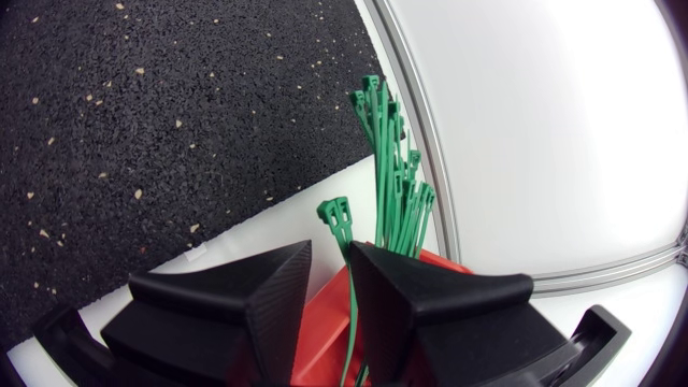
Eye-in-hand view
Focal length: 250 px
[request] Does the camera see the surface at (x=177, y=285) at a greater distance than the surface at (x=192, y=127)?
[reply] No
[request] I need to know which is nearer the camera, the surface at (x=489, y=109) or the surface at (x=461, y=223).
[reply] The surface at (x=489, y=109)
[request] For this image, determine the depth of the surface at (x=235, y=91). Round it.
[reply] Approximately 0.15 meters
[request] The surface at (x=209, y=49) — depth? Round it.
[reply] Approximately 0.13 meters
